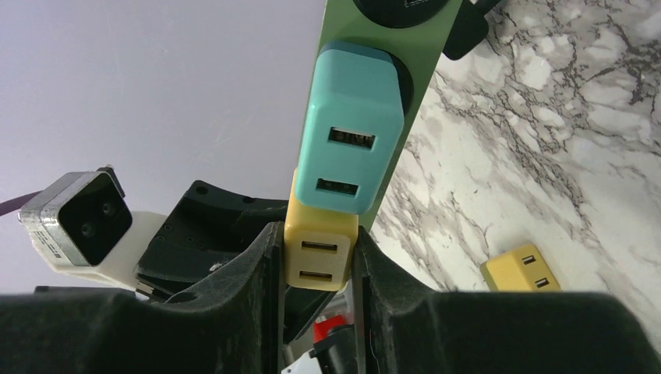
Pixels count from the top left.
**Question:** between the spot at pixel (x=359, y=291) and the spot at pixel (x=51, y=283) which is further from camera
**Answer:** the spot at pixel (x=51, y=283)

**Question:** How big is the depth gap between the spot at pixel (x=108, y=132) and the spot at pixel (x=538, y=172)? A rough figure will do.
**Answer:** 0.22m

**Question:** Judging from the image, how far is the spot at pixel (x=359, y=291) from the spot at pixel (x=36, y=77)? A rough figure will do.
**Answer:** 0.50m

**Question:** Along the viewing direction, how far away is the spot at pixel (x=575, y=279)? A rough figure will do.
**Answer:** 0.23m

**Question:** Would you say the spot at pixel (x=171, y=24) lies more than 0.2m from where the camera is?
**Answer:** yep

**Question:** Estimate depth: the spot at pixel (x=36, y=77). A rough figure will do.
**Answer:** 0.40m

